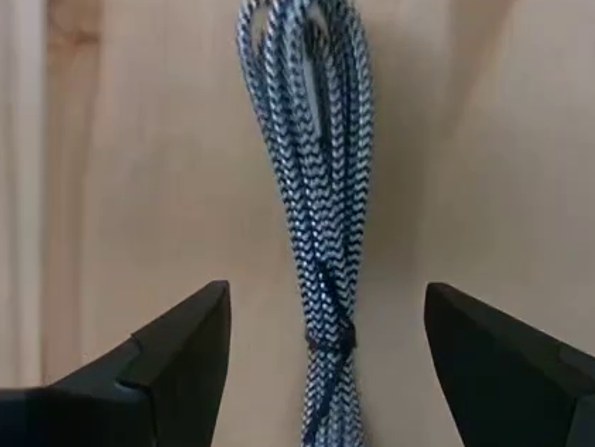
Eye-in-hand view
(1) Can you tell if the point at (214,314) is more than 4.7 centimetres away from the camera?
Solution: yep
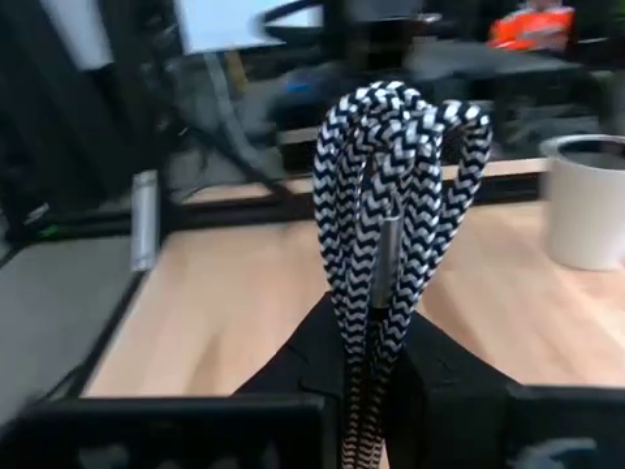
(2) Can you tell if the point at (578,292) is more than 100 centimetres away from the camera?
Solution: nope
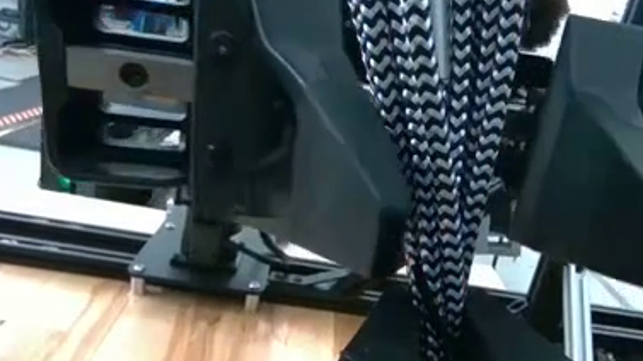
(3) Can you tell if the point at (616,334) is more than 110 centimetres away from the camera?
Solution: nope
